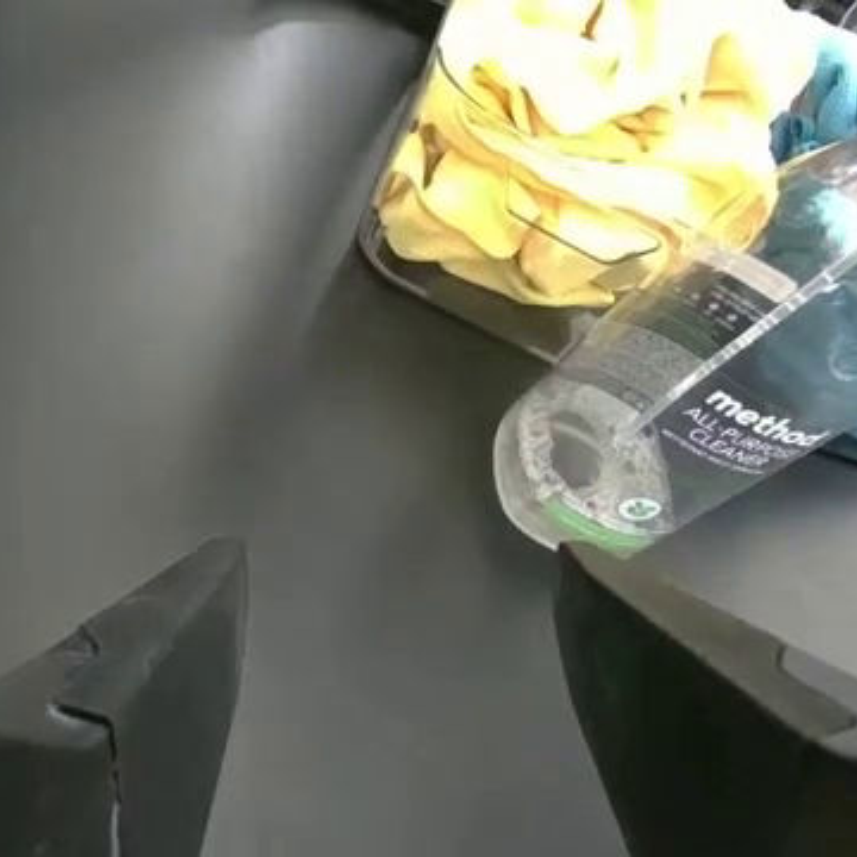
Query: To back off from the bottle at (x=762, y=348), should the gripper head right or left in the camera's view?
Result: Left.
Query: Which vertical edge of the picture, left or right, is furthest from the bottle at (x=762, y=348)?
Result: Left.
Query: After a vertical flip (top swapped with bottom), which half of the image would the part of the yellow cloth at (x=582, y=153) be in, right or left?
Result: Right.
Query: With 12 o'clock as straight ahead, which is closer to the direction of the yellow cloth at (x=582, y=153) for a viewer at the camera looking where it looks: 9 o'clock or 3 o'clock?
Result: 3 o'clock.
